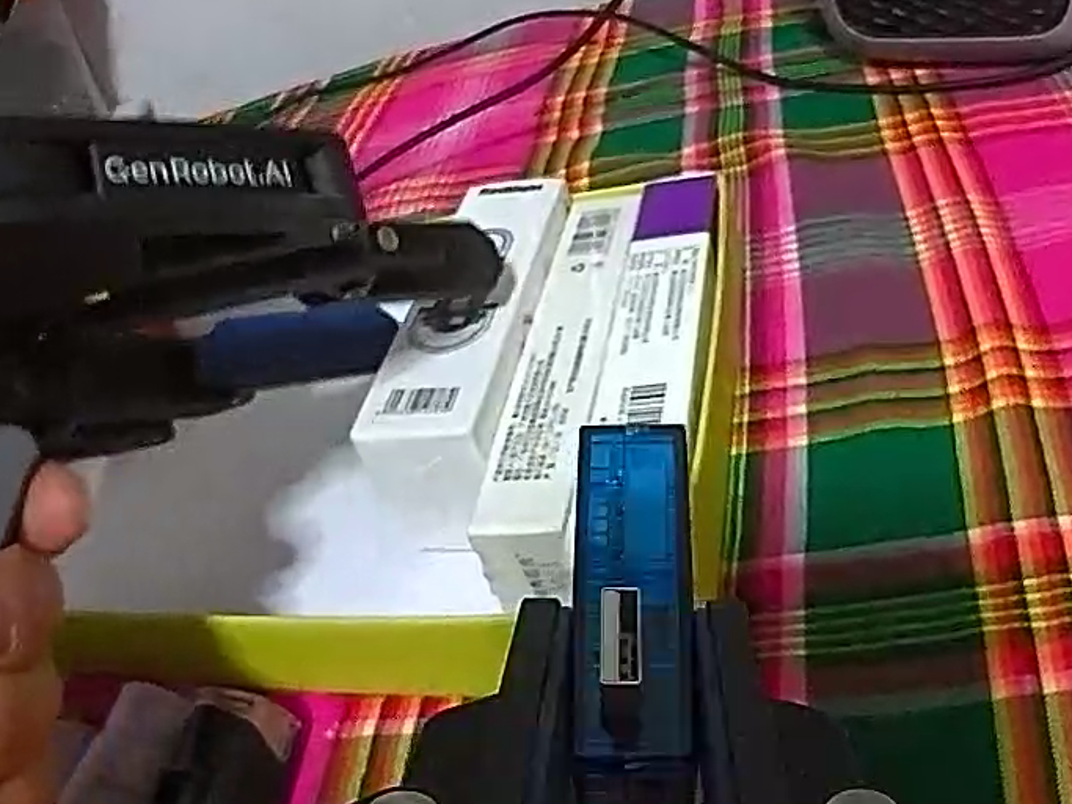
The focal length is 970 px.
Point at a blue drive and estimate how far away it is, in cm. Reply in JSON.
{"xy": [636, 517], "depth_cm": 12.8}
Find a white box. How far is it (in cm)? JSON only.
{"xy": [427, 418], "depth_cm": 21.0}
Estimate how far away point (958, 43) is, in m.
0.35
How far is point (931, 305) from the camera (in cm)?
26.3
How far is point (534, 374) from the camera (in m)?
0.23
